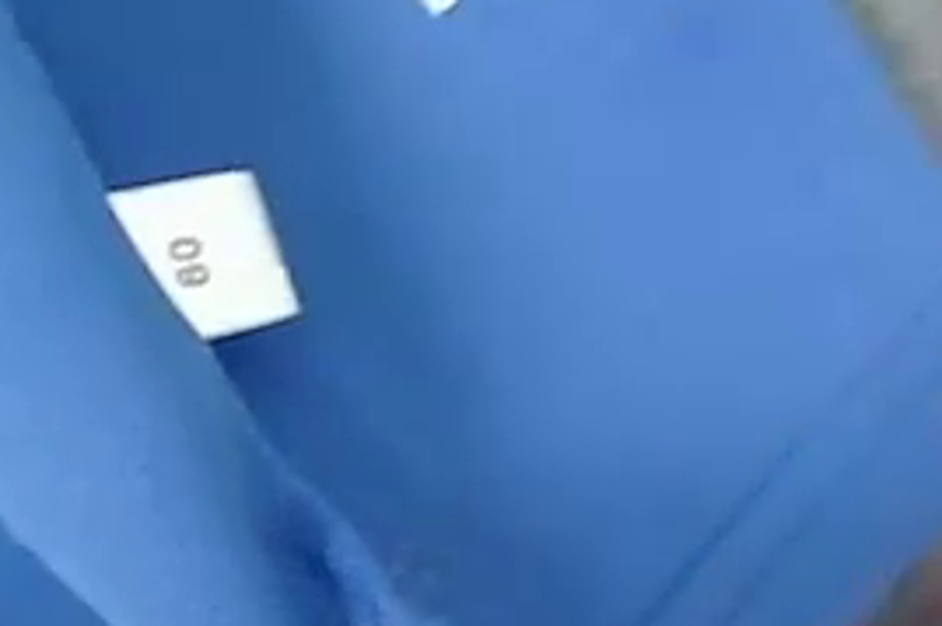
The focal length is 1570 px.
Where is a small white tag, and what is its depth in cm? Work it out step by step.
Pixel: (204, 253)
Edge pixels: (179, 181), (232, 333)
Apparent size = sqrt((232 - 179)**2 + (333 - 181)**2) = 161 px
Physical size ~ 1.8 cm
Distance = focal length * physical size / apparent size = 1570 * 1.8 / 161 = 17.6 cm
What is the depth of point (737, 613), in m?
0.20
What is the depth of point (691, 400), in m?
0.19
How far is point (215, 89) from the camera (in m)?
0.18
